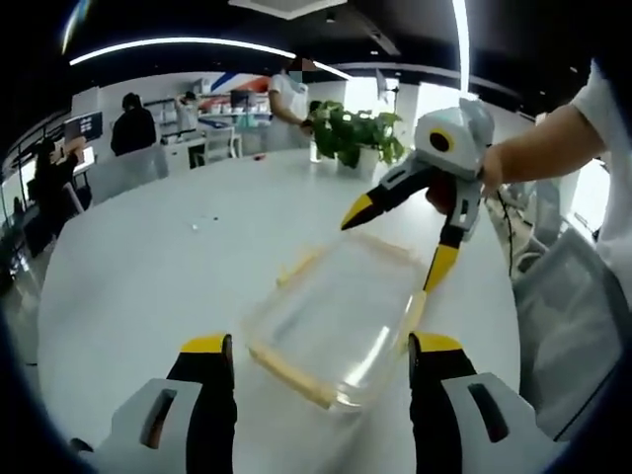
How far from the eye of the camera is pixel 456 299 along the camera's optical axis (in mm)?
249

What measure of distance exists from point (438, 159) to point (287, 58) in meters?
5.668

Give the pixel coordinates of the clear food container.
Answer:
[341, 321]

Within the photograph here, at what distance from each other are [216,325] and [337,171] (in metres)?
0.726

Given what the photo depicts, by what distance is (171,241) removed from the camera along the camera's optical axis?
1.034 ft

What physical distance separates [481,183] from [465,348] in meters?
0.190

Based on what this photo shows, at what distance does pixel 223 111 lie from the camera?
12.522 feet

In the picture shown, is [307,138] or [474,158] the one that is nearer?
[474,158]

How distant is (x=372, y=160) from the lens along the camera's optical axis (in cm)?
70.1

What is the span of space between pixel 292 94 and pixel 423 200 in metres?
1.220

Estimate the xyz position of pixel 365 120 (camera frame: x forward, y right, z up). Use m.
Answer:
(0.656, 0.160, 0.416)

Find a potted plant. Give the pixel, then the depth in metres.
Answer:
[351,138], 0.663 metres

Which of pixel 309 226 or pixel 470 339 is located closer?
pixel 470 339

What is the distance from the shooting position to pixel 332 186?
0.627 meters

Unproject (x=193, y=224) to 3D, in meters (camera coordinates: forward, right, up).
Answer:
(0.372, -0.262, 0.026)

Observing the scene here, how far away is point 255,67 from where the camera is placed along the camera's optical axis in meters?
3.746

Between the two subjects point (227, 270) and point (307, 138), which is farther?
point (307, 138)

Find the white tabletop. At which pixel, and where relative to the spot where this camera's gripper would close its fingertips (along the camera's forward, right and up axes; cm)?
[148, 286], offset (9.3, -24.4, -2.1)

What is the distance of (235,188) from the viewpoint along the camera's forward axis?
56.5 cm

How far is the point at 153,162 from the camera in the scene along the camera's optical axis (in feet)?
2.418
